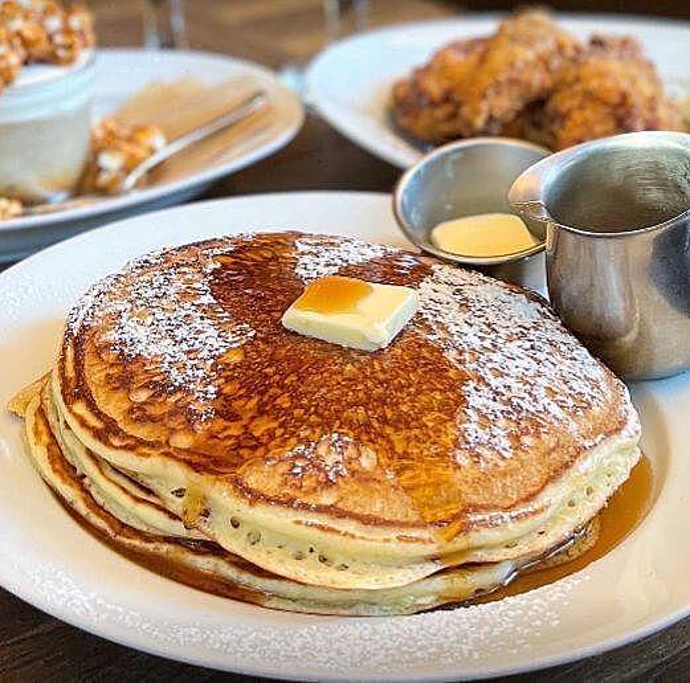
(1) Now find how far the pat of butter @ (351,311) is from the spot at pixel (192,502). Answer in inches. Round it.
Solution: I get 3 inches.
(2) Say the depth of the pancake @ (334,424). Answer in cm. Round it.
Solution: About 45 centimeters.
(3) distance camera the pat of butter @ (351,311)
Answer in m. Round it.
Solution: 0.48 meters.
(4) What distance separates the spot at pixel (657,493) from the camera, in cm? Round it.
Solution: Looks like 48 centimeters.
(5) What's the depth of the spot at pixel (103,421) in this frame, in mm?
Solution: Approximately 459 millimeters.
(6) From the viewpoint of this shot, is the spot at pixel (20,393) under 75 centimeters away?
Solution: yes
